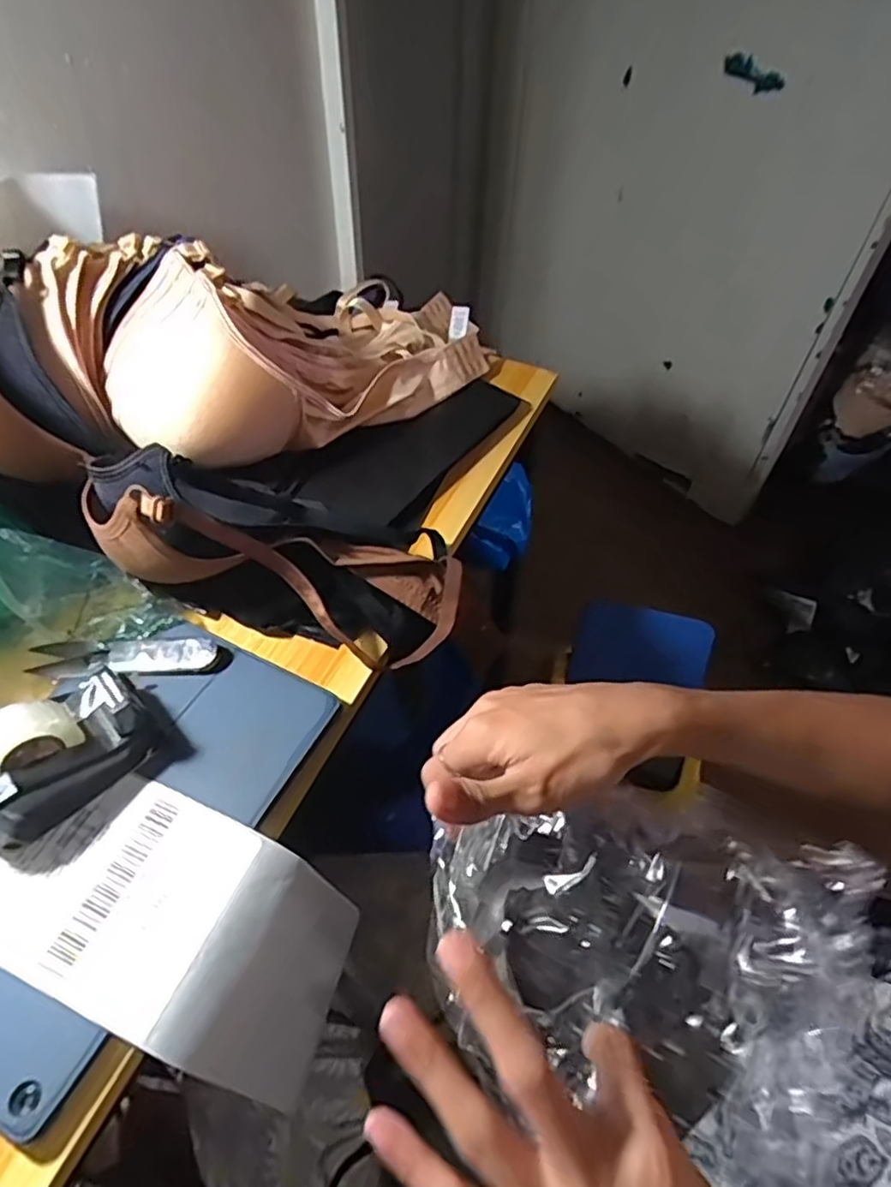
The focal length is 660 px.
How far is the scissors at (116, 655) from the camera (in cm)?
41.7
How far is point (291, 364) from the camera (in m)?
0.506
